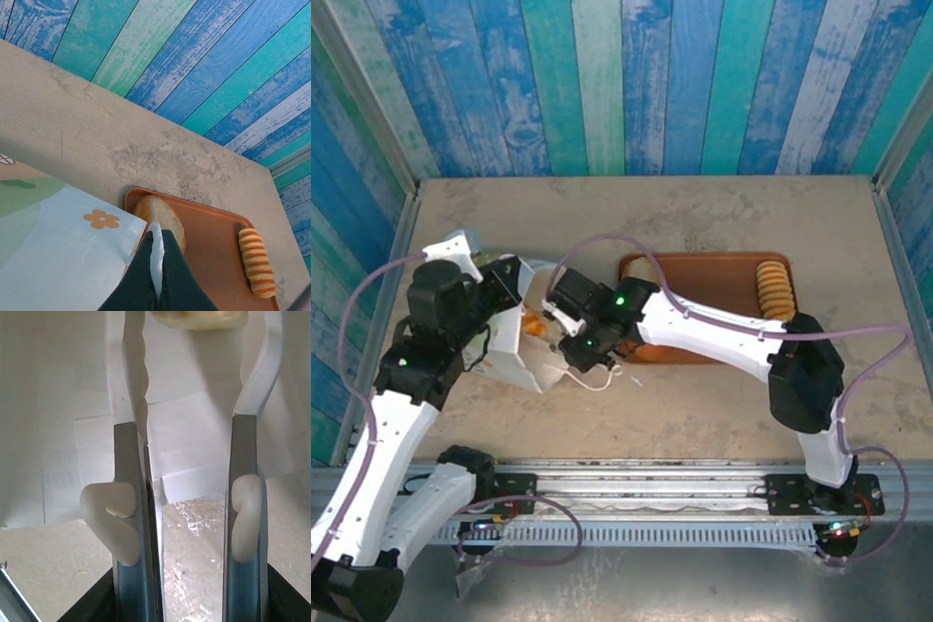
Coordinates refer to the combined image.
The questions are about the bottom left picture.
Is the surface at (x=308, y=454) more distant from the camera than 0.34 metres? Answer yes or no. No
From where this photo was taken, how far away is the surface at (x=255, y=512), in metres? Depth: 0.076 metres.
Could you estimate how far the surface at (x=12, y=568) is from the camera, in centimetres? The camera is 24.4 centimetres from the surface at (x=12, y=568).
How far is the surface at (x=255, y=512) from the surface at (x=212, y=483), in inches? Roughly 5.0 inches.
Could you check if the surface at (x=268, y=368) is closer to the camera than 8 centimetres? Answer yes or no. No
